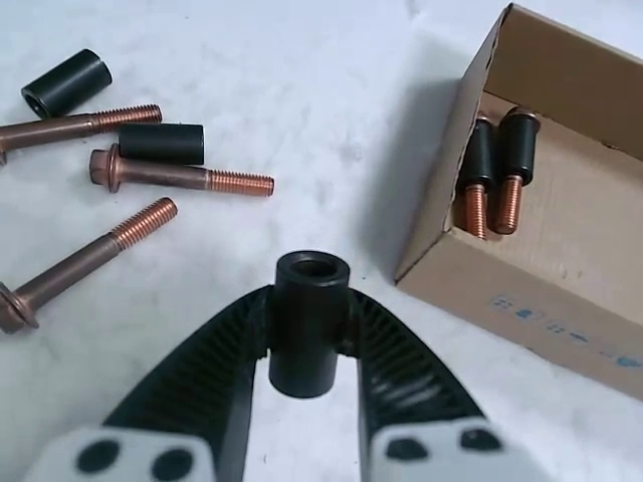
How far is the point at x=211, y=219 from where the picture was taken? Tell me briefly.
Measured from the camera, the point at x=211, y=219 is 0.193 m away.
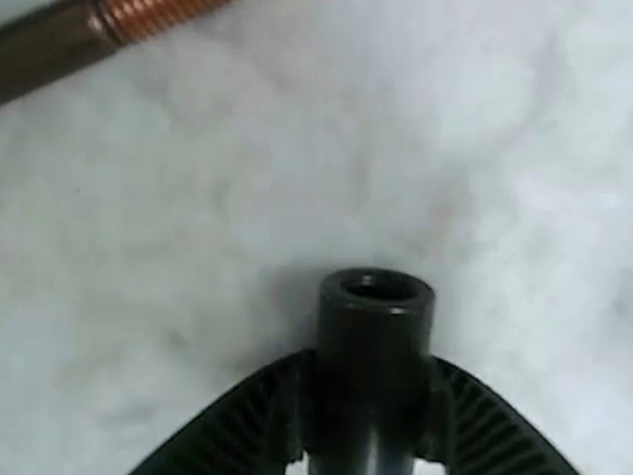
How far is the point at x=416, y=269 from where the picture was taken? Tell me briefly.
Measured from the camera, the point at x=416, y=269 is 0.113 m away.
